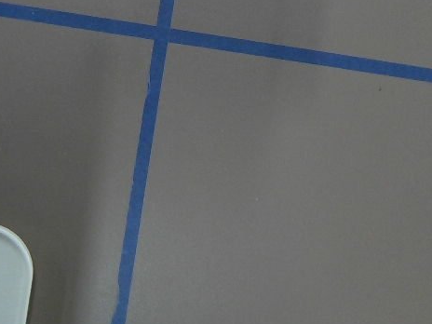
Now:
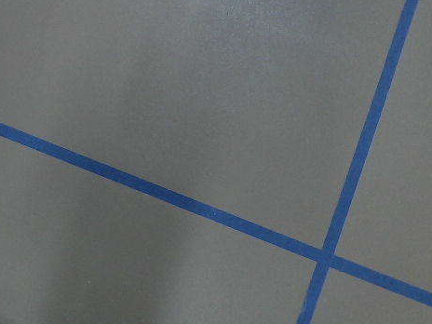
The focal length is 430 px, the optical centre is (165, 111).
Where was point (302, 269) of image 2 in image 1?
[139, 50]
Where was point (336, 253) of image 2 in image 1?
[173, 26]
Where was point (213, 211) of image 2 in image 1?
[32, 10]
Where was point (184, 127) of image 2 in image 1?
out of view
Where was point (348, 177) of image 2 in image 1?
out of view
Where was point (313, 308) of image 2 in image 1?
[158, 88]
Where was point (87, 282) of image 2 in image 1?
out of view
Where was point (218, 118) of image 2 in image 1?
out of view
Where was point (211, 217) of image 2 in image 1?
[31, 17]
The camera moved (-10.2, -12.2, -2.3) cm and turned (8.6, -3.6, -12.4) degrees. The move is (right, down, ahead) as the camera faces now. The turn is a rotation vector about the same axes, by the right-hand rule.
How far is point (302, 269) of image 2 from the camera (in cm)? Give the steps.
In image 1: (139, 50)
Lens distortion: small
Corrected for the turn = (139, 50) rotated by (-8.6, 3.6, 12.4) degrees = (173, 113)
Disparity in y = 113 - 269 = -156 px
Pixels from centre = 113 - 111 = 2 px
Depth = (focal length · move down - pixels from centre · move ahead) / disparity = (430 · (-12.2) - 2 · (-2.3)) / (-156) = (-5246 - (-4.6)) / (-156) = -5241.4 / (-156) = 33.6 cm
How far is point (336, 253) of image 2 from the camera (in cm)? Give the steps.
In image 1: (173, 26)
Lens distortion: small
Corrected for the turn = (173, 26) rotated by (-8.6, 3.6, 12.4) degrees = (211, 97)
Disparity in y = 97 - 253 = -156 px
Pixels from centre = 97 - 111 = -14 px
Depth = (focal length · move down - pixels from centre · move ahead) / disparity = (430 · (-12.2) - (-14) · (-2.3)) / (-156) = (-5246 - 32.2) / (-156) = -5278.2 / (-156) = 33.8 cm
